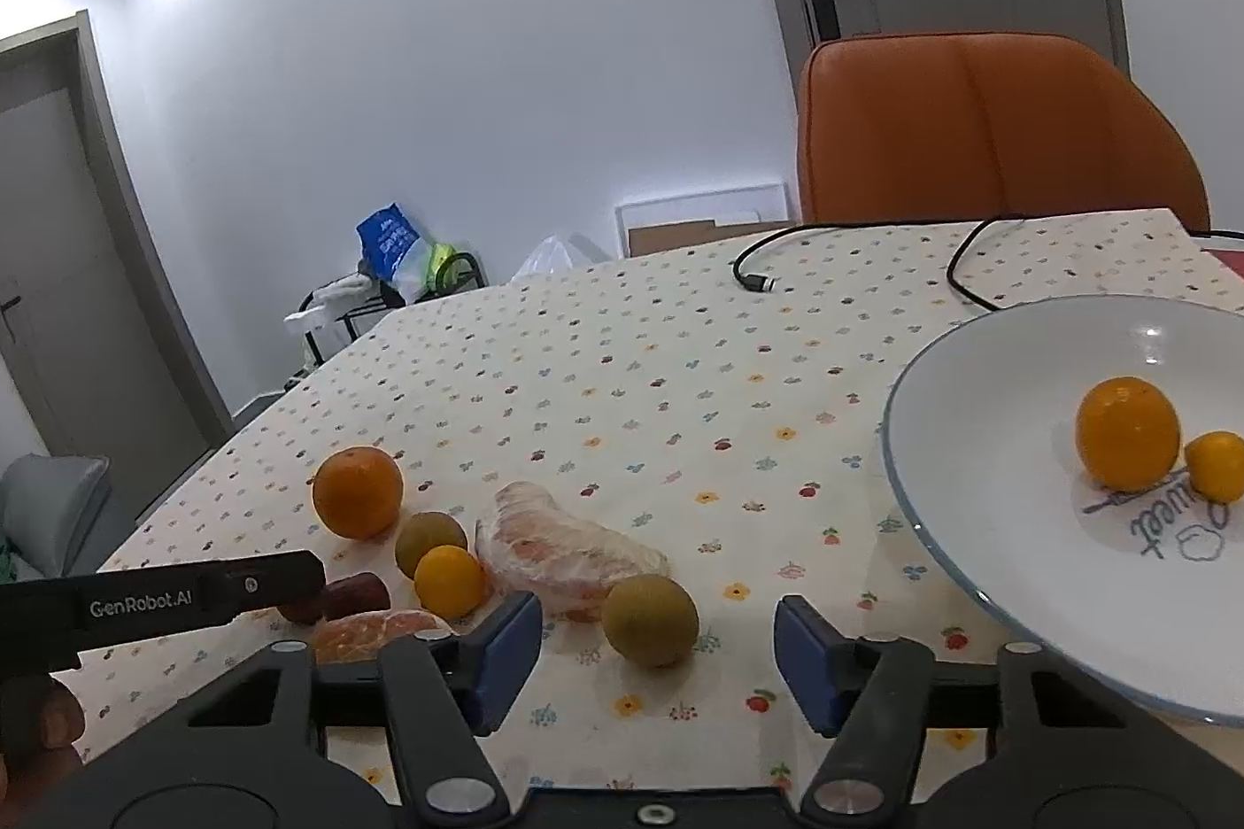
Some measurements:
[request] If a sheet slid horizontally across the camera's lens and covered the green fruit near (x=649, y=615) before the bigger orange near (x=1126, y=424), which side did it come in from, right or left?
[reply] left
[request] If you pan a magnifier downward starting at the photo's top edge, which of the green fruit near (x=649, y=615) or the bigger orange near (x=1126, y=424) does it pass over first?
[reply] the bigger orange
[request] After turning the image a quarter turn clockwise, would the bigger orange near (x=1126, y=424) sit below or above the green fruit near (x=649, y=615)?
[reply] below
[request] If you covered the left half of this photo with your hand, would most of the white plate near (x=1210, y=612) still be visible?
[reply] yes
